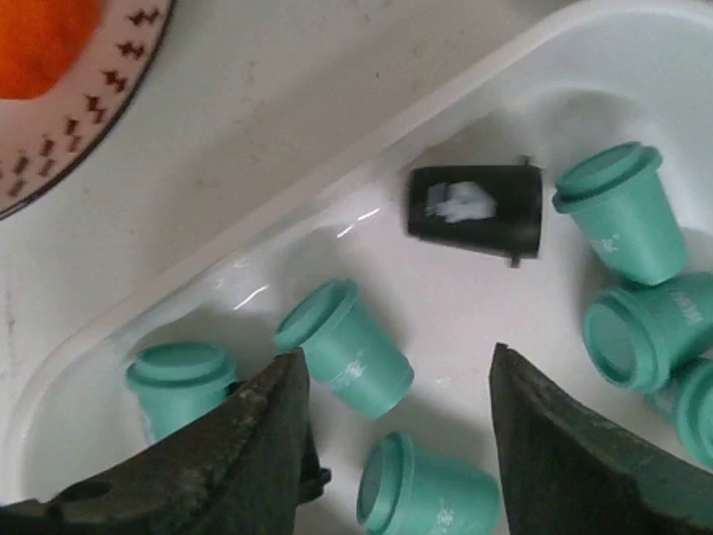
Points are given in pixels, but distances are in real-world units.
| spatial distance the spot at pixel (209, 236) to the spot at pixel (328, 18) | 9 cm. |
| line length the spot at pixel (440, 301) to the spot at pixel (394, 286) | 2 cm. |
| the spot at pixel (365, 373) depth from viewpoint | 20 cm. |
